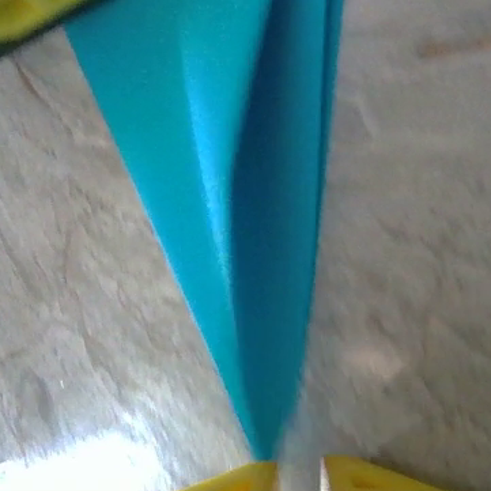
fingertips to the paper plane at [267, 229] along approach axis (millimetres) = 19
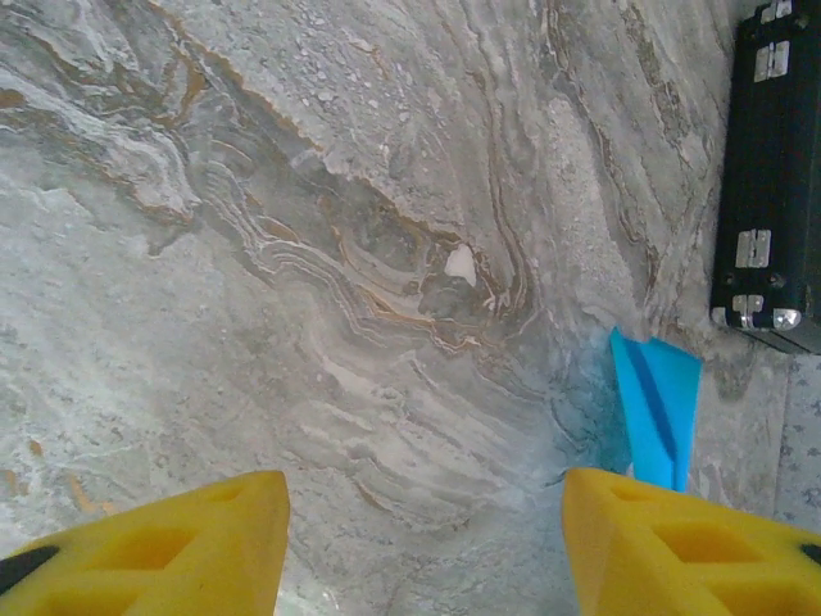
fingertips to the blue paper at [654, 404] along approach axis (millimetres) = 191
